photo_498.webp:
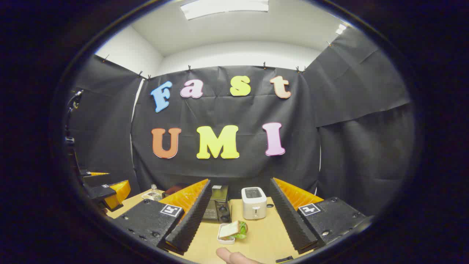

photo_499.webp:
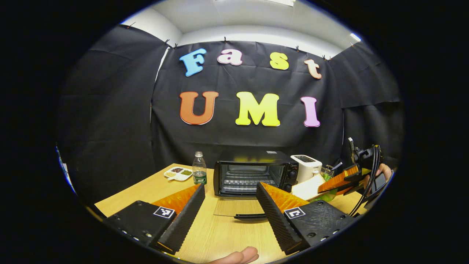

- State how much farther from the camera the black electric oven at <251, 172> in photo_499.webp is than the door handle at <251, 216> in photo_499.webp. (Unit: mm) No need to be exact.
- 327 mm
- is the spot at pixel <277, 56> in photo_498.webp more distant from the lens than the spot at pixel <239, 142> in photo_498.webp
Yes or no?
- Yes
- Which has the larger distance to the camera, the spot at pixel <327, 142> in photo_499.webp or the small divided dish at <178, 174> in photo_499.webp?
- The spot at pixel <327, 142> in photo_499.webp
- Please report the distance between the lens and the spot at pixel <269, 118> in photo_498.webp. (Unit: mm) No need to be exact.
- 961 mm
